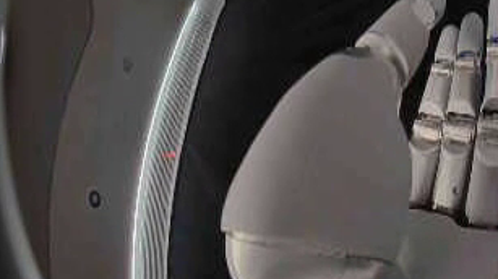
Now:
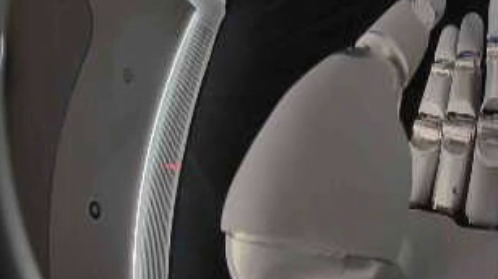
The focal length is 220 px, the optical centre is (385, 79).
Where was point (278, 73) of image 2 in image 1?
[277, 63]
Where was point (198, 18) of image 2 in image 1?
[198, 7]
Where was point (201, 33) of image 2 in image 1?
[201, 22]
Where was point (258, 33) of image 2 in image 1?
[258, 23]
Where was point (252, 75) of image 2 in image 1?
[251, 64]
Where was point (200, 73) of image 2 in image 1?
[199, 63]
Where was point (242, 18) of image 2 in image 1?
[242, 8]
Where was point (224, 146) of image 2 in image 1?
[223, 135]
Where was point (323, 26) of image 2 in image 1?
[322, 16]
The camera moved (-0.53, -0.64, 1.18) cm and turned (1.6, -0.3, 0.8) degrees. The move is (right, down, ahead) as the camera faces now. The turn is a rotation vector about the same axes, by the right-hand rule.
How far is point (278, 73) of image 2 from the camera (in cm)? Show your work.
Match in image 1: (277, 63)
Lens distortion: too large to triangulate
Depth by eye ≈ 112.5 cm
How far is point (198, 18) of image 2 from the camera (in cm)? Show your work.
Match in image 1: (198, 7)
Lens distortion: too large to triangulate
Depth by eye ≈ 131.5 cm
